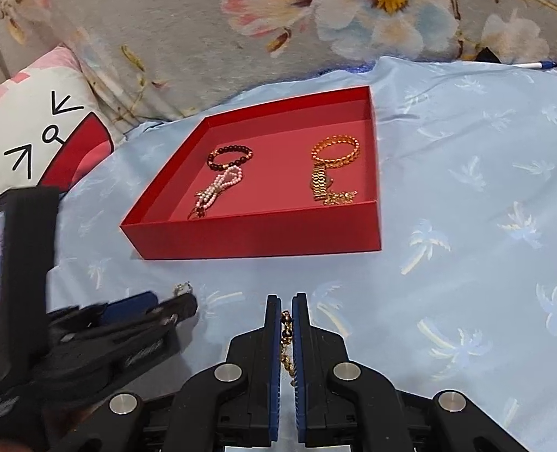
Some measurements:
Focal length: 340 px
Estimate the distance between the camera and the surface at 354,112.
1. 418 mm
2. 261 mm
3. 670 mm
Answer: 1
Estimate the distance between the camera and the surface at 482,36.
1. 863 mm
2. 404 mm
3. 277 mm
4. 591 mm
Answer: 2
Estimate the distance between the camera and the surface at 71,274.
1. 194 mm
2. 106 mm
3. 357 mm
Answer: 3
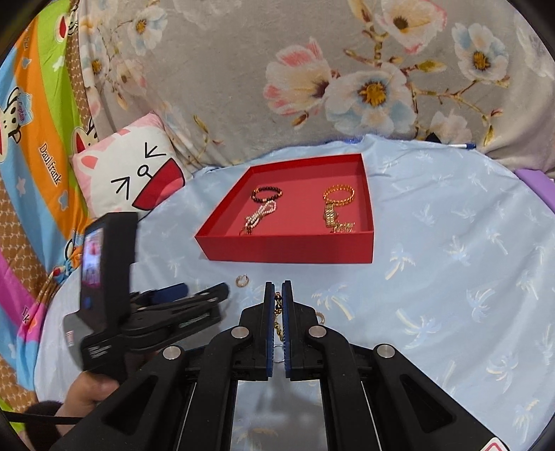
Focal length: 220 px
Estimate the distance between the camera and the surface at 143,351.
1. 57 mm
2. 108 mm
Answer: 2
Estimate the distance between the camera and the surface at 259,181.
1. 115 mm
2. 488 mm
3. 237 mm
Answer: 2
Estimate the distance between the camera and the surface at 424,224.
1. 180 mm
2. 266 mm
Answer: 2
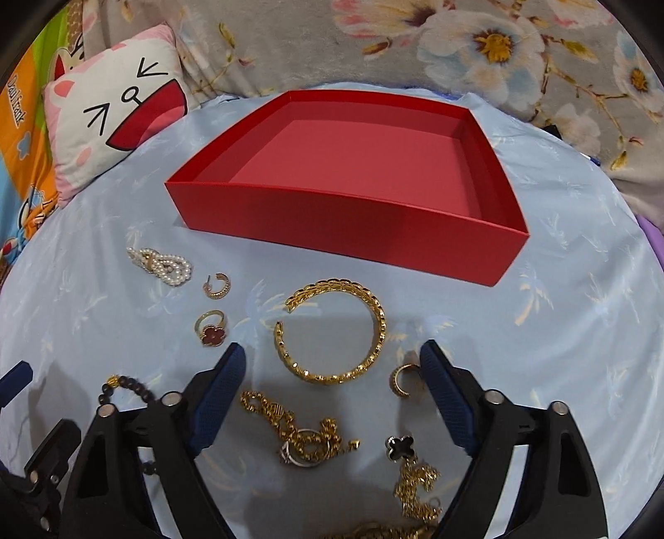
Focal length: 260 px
Estimate the distance between the camera and the surface at 404,204.
1. 119 mm
2. 73 mm
3. 45 mm
Answer: 1
Estimate the distance between the camera and the surface at 240,97.
1. 240 mm
2. 429 mm
3. 134 mm
4. 75 mm
Answer: 2
Estimate the distance between the camera and the surface at 313,339.
1. 66 mm
2. 93 mm
3. 132 mm
4. 47 mm
Answer: 3
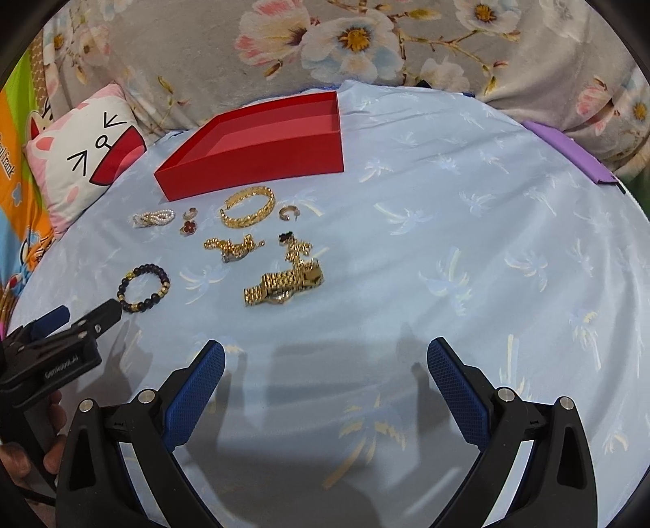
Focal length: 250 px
Estimate the distance between the camera and the surface at 207,393.
1. 141 mm
2. 89 mm
Answer: 2
Estimate the distance between the camera and the surface at 159,345.
1. 240 mm
2. 148 mm
3. 92 mm
Answer: 2
Estimate the distance between the camera and the surface at 293,469.
1. 94 mm
2. 193 mm
3. 397 mm
4. 813 mm
Answer: 1
